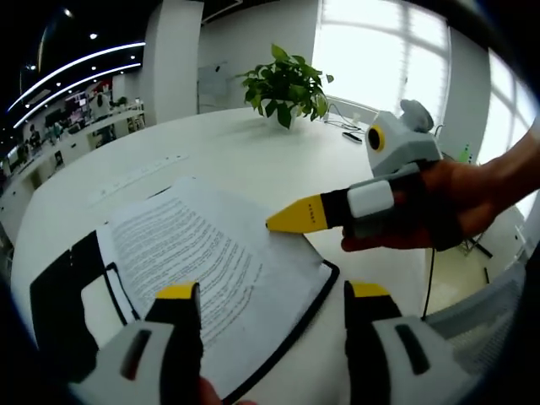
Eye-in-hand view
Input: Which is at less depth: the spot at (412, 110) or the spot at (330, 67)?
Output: The spot at (412, 110).
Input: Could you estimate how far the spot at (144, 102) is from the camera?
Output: 1.939 meters.
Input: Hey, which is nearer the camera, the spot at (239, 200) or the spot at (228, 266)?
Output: The spot at (228, 266).
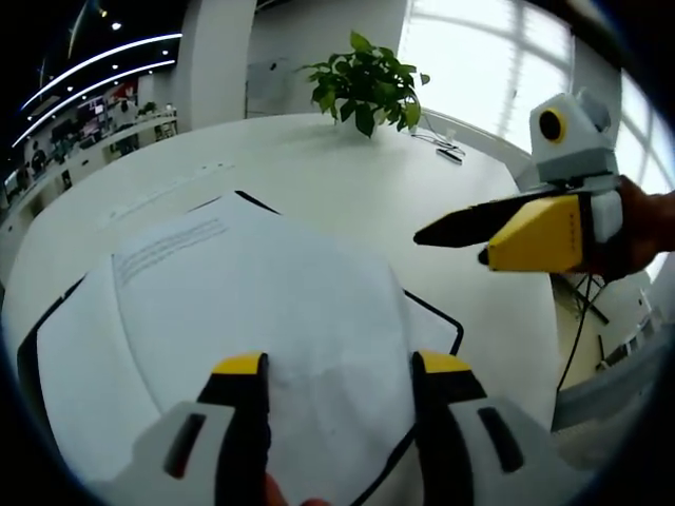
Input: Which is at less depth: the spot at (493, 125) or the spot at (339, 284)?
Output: The spot at (339, 284).
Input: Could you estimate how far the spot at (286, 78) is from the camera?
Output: 2.181 meters.
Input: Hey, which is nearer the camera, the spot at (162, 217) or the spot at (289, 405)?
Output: The spot at (289, 405).
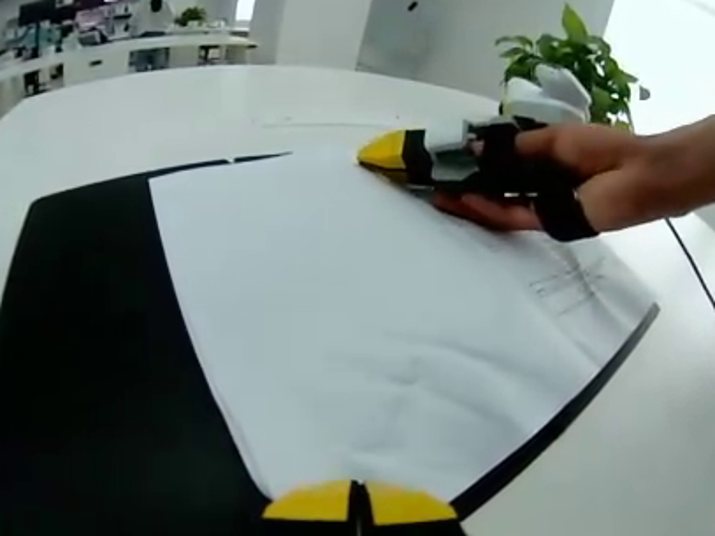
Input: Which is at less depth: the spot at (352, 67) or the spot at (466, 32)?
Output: The spot at (466, 32).
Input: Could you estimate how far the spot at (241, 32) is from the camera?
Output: 4.229 meters.
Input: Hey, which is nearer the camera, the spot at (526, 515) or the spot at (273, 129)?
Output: The spot at (526, 515).
